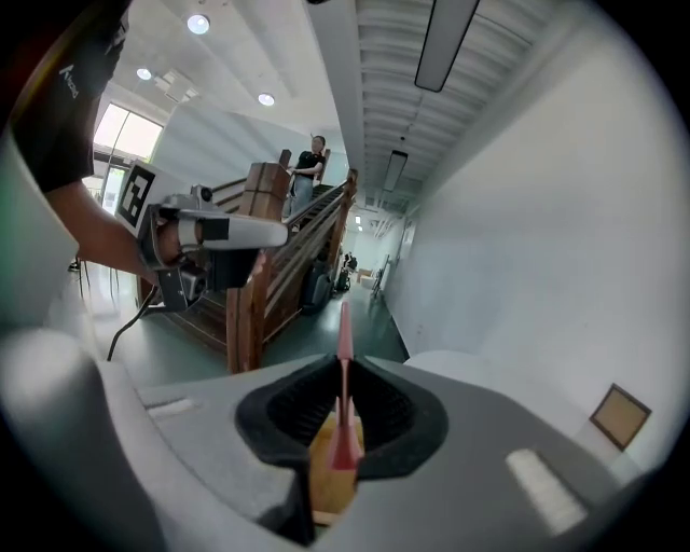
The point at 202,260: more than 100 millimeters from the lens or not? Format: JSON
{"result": true}
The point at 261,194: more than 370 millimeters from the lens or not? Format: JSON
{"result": true}
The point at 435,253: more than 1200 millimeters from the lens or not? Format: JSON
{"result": true}
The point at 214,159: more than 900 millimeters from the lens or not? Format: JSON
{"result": true}
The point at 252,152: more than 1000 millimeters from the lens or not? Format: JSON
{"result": true}
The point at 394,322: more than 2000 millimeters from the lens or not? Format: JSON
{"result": true}
